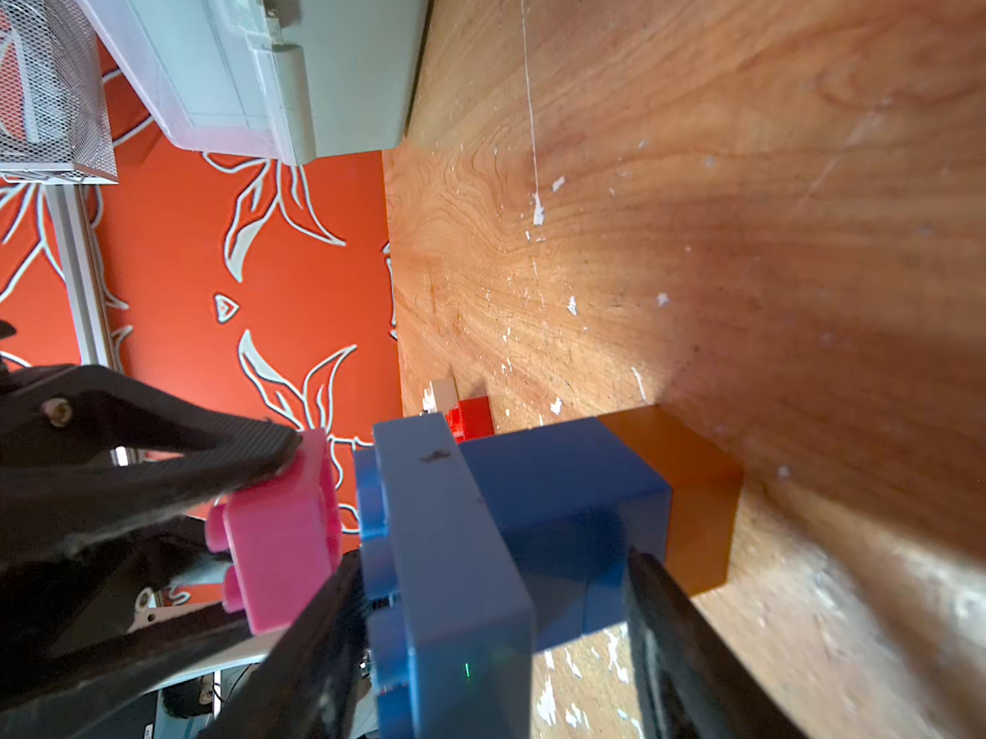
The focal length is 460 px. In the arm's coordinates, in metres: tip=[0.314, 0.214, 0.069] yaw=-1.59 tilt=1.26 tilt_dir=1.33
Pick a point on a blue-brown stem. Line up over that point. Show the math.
Blue-brown stem: at (562, 510)
Going straight down, the gripper lands at: (713, 524)
Error right in the picture ≈ 0.005 m (measured in the arm's xy plane; from this camera angle, the point appears left of the landing spot)
Error up in the picture ≈ 0.016 m
Picture right, in the arm's axes = (cos(yaw), sin(yaw)) = (cos(-1.59), sin(-1.59)) = (-0.019, -1.000)
Picture up, in the arm's axes = (-sin(yaw), cos(yaw)) = (1.000, -0.019)
Move = error right · picture right + error up · picture up = 0.005 · (-0.019, -1.000) + 0.016 · (1.000, -0.019) = (0.016, -0.005) m
New position = tip + move = (0.314, 0.214) + (0.016, -0.005) = (0.330, 0.209) m
Distance to move = √(0.016² + (-0.005)²) = 0.017 m
Lined up before moving (within 0.02 m)? 0.017 < 0.02, so yes
